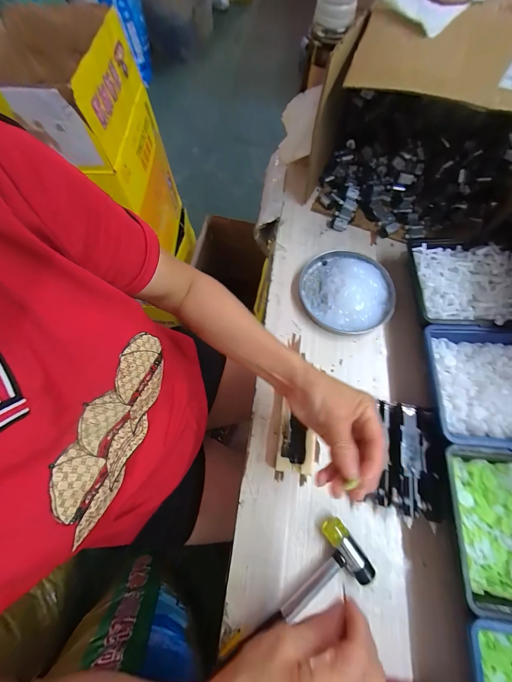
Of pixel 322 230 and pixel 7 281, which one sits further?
pixel 322 230

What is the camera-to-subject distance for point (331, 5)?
1.091 ft

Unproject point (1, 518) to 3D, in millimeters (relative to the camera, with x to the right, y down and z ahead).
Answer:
(-161, 112, 185)

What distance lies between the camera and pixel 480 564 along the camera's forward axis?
0.899ft

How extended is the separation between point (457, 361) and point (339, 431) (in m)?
0.225

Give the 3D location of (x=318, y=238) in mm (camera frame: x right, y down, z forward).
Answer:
(113, -186, 471)

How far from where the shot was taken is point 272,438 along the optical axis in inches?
14.11

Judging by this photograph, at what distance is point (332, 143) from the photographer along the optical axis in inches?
17.87

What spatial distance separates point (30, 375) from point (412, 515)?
0.380 meters

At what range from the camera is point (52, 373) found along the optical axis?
0.652ft

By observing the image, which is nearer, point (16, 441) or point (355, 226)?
point (16, 441)

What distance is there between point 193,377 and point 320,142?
1.456 ft

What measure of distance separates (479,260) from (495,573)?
1.222 ft

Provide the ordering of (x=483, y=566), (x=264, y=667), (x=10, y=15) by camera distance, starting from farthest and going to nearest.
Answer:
(x=10, y=15), (x=483, y=566), (x=264, y=667)

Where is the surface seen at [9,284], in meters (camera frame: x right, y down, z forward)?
(-0.146, -0.035, 0.168)

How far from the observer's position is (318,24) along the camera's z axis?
0.353 m

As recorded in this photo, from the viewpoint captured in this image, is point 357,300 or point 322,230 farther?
point 322,230

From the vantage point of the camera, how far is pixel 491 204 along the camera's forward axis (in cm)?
44.2

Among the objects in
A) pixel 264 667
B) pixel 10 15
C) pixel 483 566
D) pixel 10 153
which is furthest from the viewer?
pixel 10 15

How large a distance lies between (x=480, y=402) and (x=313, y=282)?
27.4 centimetres

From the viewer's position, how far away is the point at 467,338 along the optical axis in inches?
13.89

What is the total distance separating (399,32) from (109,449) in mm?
532

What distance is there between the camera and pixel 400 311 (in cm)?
46.0
